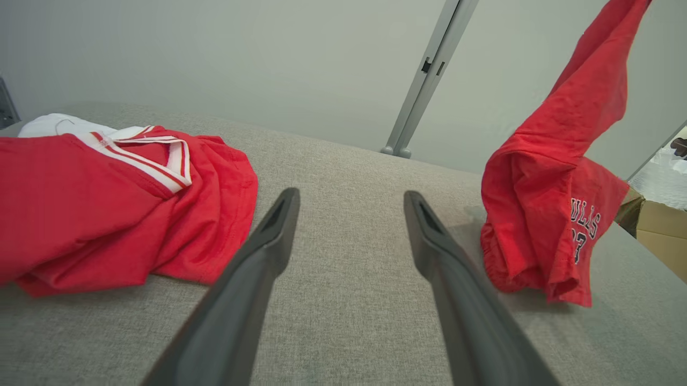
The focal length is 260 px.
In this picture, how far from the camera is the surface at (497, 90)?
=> It's about 66.3 centimetres away.
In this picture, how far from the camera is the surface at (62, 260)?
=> It's about 13.2 centimetres away.
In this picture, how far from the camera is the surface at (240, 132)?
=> It's about 36.4 centimetres away.
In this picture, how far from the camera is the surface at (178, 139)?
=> It's about 25.2 centimetres away.
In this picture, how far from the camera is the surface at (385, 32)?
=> It's about 55.1 centimetres away.
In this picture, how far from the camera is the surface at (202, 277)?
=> It's about 17.9 centimetres away.
